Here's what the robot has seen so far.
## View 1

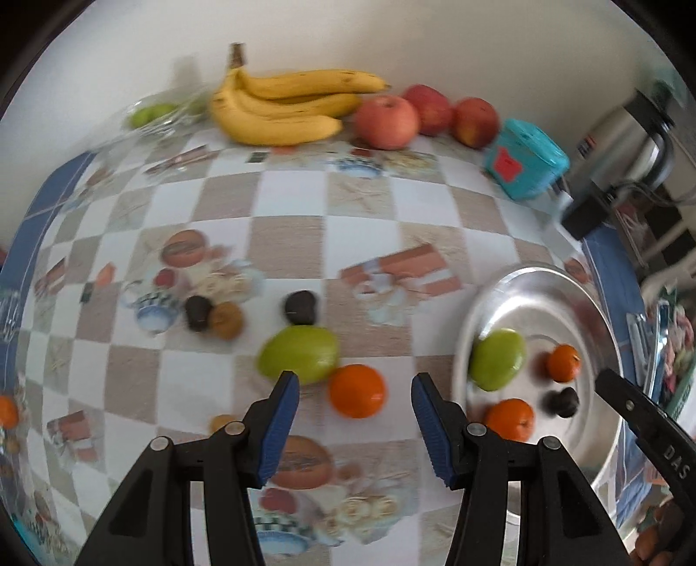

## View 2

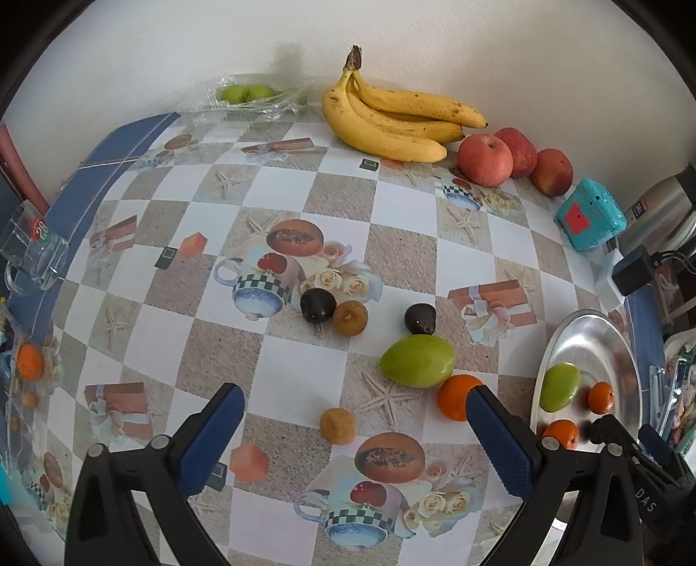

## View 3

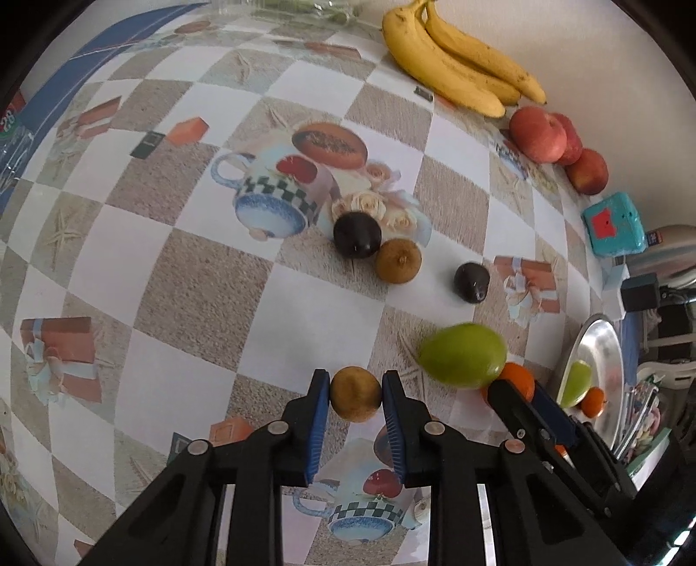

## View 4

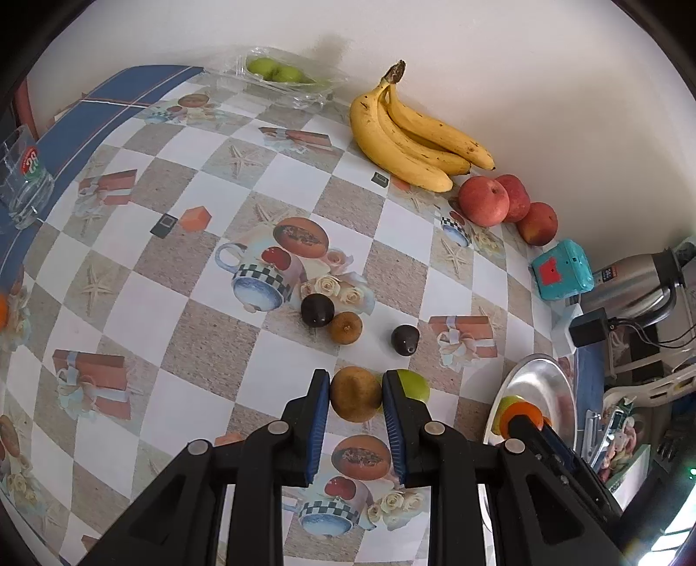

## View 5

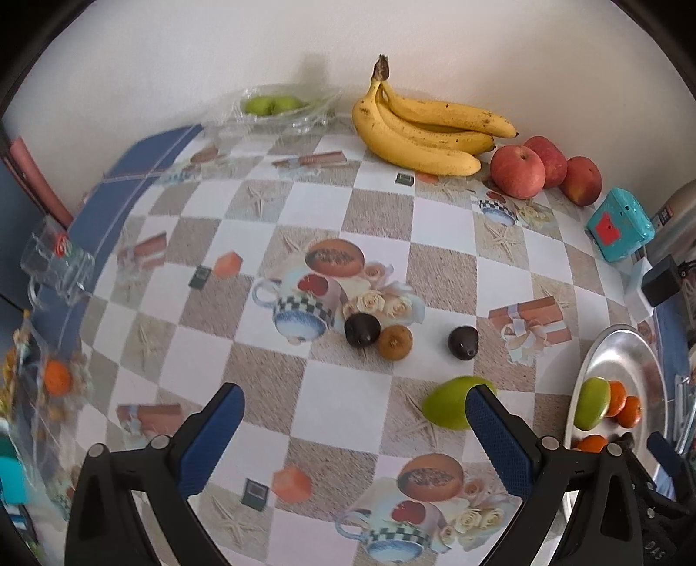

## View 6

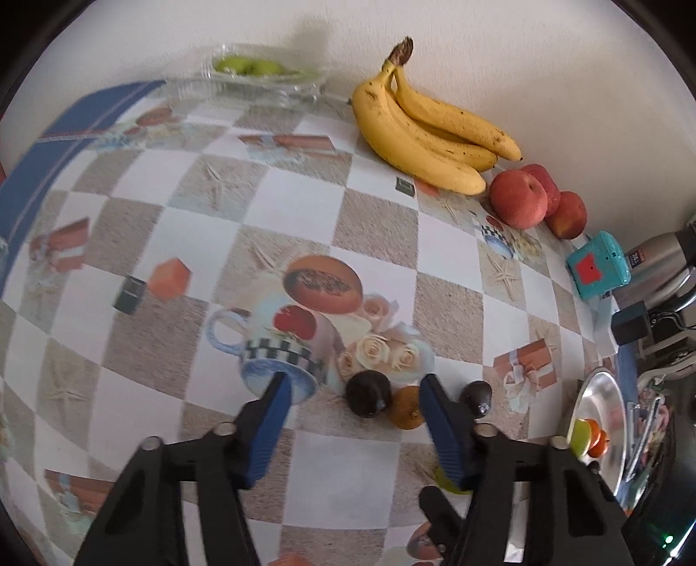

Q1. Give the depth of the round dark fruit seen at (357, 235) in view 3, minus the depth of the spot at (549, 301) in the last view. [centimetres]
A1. -11.4 cm

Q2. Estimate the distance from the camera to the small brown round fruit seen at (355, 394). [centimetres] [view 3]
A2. 11.2 cm

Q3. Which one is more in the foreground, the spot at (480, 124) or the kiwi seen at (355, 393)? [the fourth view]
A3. the kiwi seen at (355, 393)

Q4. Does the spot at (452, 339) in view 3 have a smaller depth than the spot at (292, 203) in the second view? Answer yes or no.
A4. yes

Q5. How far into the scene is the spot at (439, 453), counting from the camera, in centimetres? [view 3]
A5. 6.7 cm

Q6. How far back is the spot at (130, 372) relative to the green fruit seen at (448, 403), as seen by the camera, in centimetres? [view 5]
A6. 3.0 cm

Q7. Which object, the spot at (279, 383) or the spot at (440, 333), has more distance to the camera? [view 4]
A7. the spot at (440, 333)

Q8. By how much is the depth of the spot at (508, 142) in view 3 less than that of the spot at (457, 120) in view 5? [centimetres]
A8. 3.7 cm

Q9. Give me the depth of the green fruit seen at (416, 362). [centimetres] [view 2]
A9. 17.0 cm

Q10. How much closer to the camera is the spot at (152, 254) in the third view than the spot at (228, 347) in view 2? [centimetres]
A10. 7.5 cm

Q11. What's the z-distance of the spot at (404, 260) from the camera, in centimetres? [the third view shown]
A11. 13.5 cm

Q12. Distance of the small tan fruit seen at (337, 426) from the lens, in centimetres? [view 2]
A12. 16.0 cm

